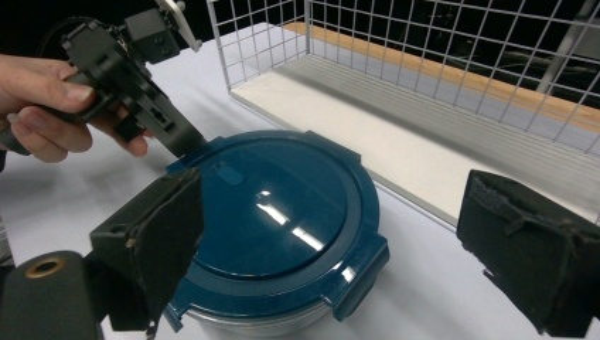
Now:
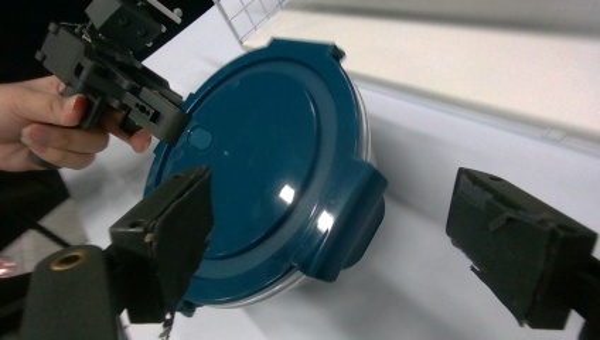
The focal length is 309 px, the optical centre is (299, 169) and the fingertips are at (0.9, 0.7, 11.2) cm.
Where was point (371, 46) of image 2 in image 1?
[347, 129]
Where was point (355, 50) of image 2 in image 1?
[334, 129]
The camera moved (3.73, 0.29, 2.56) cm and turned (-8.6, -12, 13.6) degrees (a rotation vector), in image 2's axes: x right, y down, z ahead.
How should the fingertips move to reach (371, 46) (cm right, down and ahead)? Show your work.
In image 1: (347, 129)
Lens distortion: small
Corrected for the turn = (347, 129) rotated by (8.6, 12, -13.6) degrees = (401, 58)
Shift in x = 401 - 371 = 30 px
Pixels from centre = 401 - 299 = 102 px
Depth = (focal length * move right - pixels from centre * move ahead) / shift = (309 * 3.73 - 102 * 2.56) / 30 = (1152.57 - 261.12) / 30 = 891.45 / 30 = 29.7 cm
Right of the camera = (x - centre x) * depth / focal length = (371 - 299) * 29.7 / 309 = 6.9 cm
Down from the camera = (y - centre y) * depth / focal length = (46 - 169) * 29.7 / 309 = -11.8 cm
From the fingertips = (right, down, depth) - fingertips = (6.9, -11.8, 29.7) - (0.9, 0.7, 11.2) = (6.0, -12.5, 18.5) cm
Would the fingertips close on that exact spot? no
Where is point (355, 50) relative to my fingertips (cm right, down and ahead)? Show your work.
In image 1: (334, 129)
Lens distortion: small
Corrected for the turn = (334, 129) rotated by (8.6, 12, -13.6) degrees = (387, 62)
Shift in x = 387 - 355 = 32 px
Pixels from centre = 387 - 299 = 88 px
Depth = (focal length * move right - pixels from centre * move ahead) / shift = (309 * 3.73 - 88 * 2.56) / 32 = (1152.57 - 225.28) / 32 = 927.29 / 32 = 29.0 cm
Right of the camera = (x - centre x) * depth / focal length = (355 - 299) * 29.0 / 309 = 5.3 cm
Down from the camera = (y - centre y) * depth / focal length = (50 - 169) * 29.0 / 309 = -11.2 cm
From the fingertips = (right, down, depth) - fingertips = (5.3, -11.2, 29.0) - (0.9, 0.7, 11.2) = (4.4, -11.9, 17.8) cm
Would the fingertips close on that exact spot? no
